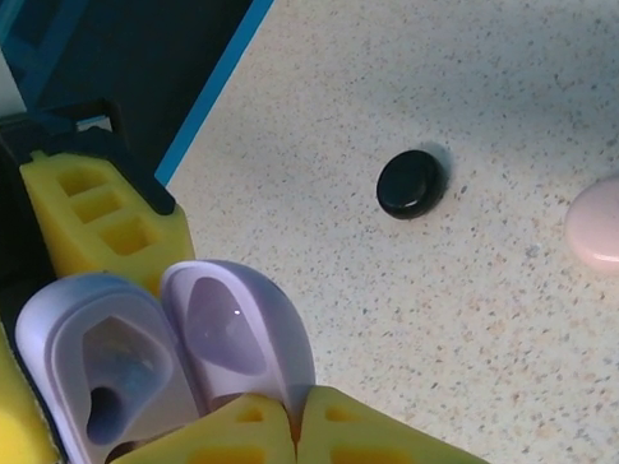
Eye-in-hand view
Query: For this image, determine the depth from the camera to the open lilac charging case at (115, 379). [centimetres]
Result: 8.5
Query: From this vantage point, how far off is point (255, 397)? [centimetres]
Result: 8.5
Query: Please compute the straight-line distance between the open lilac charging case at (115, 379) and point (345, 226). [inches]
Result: 12.4
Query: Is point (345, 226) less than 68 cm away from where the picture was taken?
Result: yes
